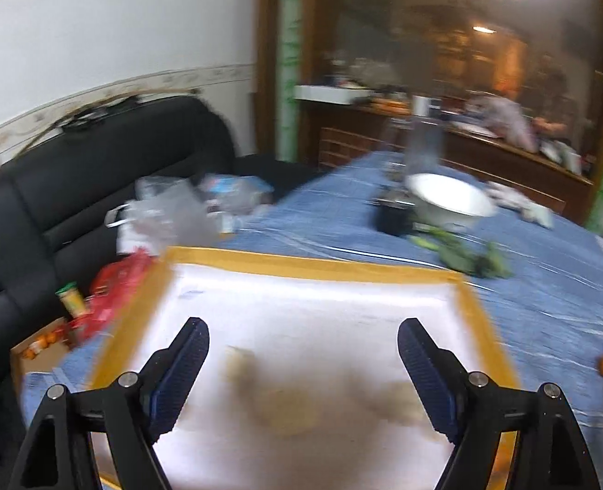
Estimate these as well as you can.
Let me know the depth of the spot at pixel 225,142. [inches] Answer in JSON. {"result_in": 44.8}
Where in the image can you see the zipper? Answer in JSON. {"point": null}
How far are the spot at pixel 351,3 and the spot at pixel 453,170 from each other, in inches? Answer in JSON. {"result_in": 37.3}
